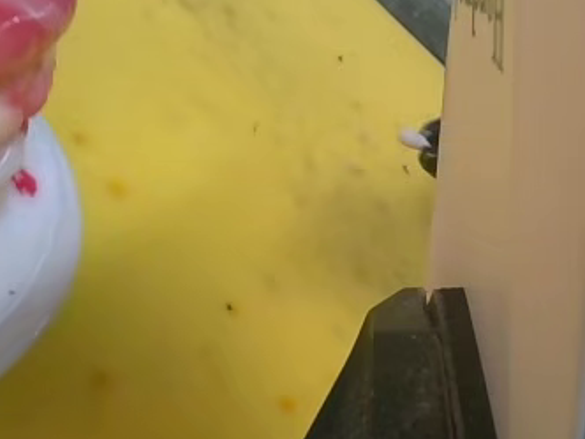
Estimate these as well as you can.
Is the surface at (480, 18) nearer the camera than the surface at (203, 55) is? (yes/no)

Yes.

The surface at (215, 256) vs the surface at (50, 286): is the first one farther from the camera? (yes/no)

Yes.

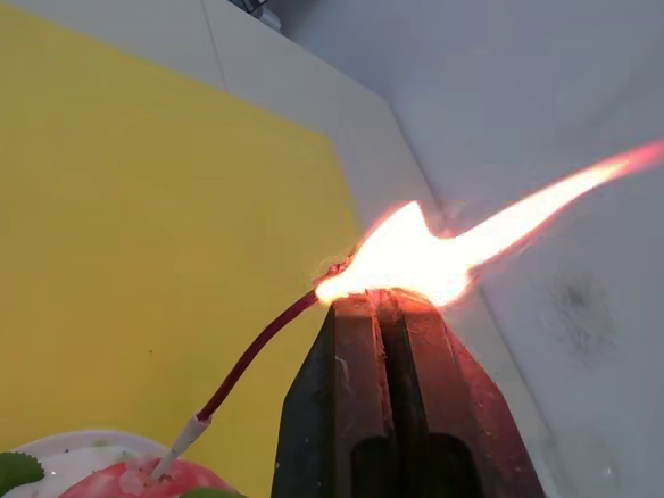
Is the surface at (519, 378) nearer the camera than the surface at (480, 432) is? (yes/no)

No.

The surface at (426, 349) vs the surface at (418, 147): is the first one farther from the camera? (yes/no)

No.

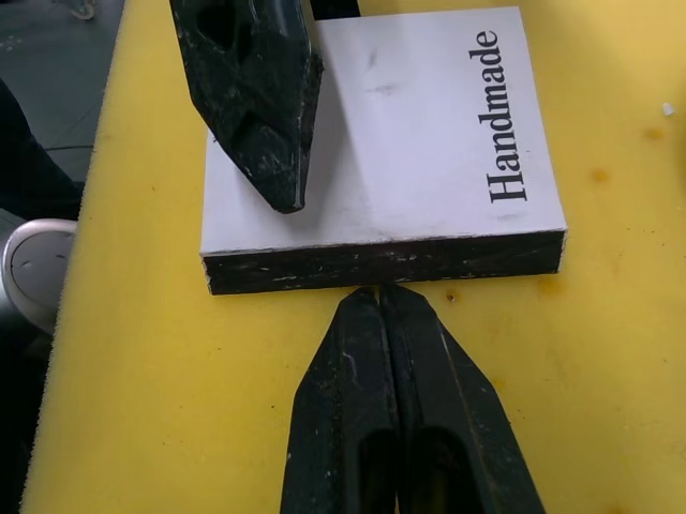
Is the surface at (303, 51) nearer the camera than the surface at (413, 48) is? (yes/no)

Yes.

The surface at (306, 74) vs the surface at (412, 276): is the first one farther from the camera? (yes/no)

No.

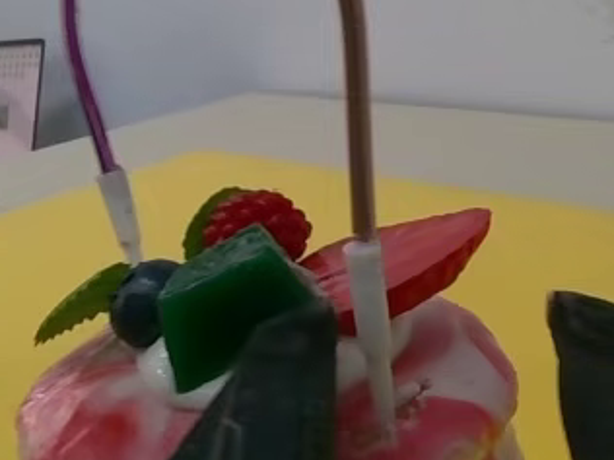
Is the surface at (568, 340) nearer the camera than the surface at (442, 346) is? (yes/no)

Yes.

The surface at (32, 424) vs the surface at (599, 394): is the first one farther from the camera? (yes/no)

Yes.

